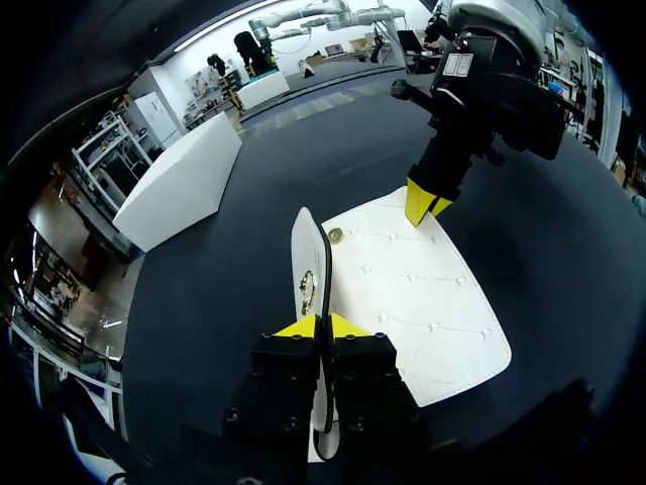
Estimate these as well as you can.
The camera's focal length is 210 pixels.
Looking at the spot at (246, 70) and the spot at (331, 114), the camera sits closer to the spot at (331, 114).
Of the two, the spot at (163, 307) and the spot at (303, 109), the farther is the spot at (303, 109).
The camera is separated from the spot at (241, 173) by 51.1 cm.
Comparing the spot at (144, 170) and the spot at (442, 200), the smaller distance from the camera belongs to the spot at (442, 200).
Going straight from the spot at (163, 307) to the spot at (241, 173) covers 37.6 cm.
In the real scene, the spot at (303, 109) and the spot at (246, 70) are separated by 401.3 cm, point to point.
